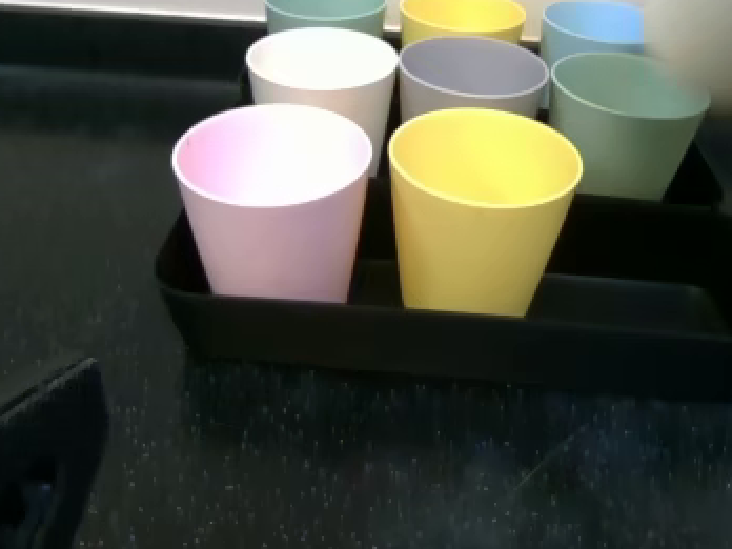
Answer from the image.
| the green cup at (621, 87) width (real) | 70 mm. |
| more distant: the yellow cup at (484, 165) or the black tray at (672, 280) | The black tray. |
| object width the yellow cup at (484, 165) | 64 mm. |
